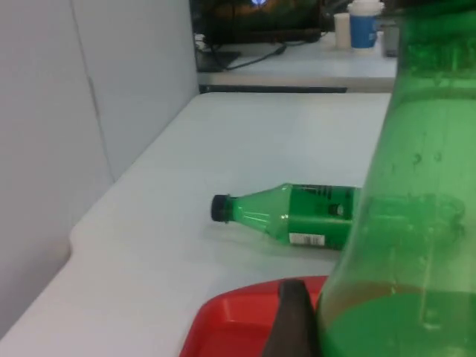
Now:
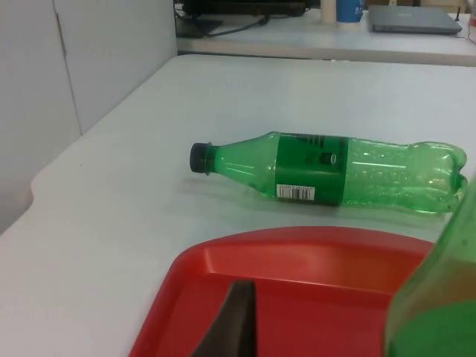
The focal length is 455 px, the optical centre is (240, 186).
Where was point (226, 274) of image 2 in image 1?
[244, 321]
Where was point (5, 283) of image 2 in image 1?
[53, 333]
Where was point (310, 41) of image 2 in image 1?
[325, 69]
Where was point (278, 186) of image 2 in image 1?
[290, 234]
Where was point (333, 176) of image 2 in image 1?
[340, 226]
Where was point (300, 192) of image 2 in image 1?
[311, 239]
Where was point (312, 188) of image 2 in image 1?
[322, 236]
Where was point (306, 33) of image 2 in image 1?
[321, 60]
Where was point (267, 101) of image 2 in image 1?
[282, 140]
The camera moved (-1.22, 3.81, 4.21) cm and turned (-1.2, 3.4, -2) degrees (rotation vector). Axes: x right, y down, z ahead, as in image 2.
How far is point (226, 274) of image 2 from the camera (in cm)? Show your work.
Same point in image 1: (244, 321)
Lens distortion: small
With the camera's turn undone = (244, 321) rotated by (1.2, -3.4, 2) degrees = (213, 310)
Disparity in y = 310 - 274 = 36 px
Pixels from centre = 310 - 186 = 124 px
Depth = (focal length * move down - pixels from centre * move ahead) / disparity = (455 * 3.81 - 124 * 4.21) / 36 = (1733.55 - 522.04) / 36 = 1211.51 / 36 = 33.7 cm
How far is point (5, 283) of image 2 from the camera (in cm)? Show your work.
Same point in image 1: (53, 333)
Lens distortion: small
With the camera's turn undone = (53, 333) rotated by (1.2, -3.4, 2) degrees = (17, 319)
Disparity in y = 319 - 283 = 36 px
Pixels from centre = 319 - 186 = 133 px
Depth = (focal length * move down - pixels from centre * move ahead) / disparity = (455 * 3.81 - 133 * 4.21) / 36 = (1733.55 - 559.93) / 36 = 1173.62 / 36 = 32.6 cm
